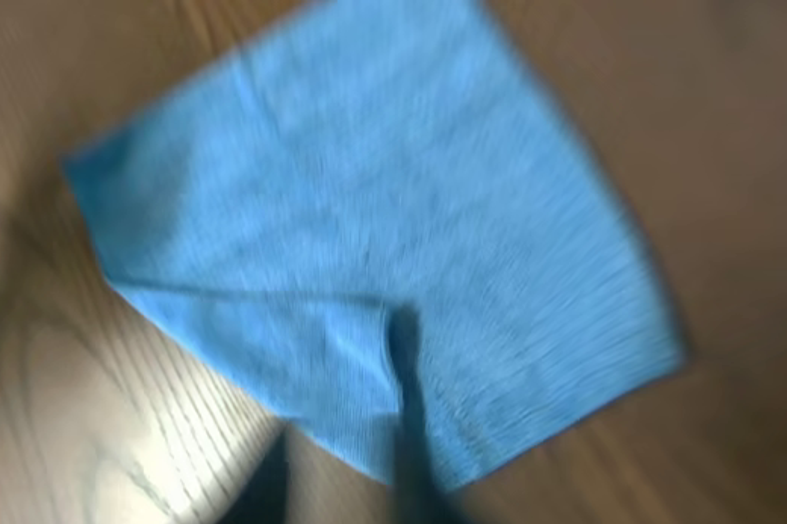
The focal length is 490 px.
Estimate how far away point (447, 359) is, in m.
0.27
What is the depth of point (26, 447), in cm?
32.5
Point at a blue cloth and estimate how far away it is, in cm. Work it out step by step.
Pixel: (356, 179)
Endpoints: (244, 47), (499, 463)
Span in pixels = sqrt((499 - 244)^2 + (463 - 47)^2) = 488 px
Actual span: about 31.0 cm
Distance = focal length * actual span / span in pixels = 490 * 31.0 / 488 = 31.1 cm
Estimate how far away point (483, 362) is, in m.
0.26
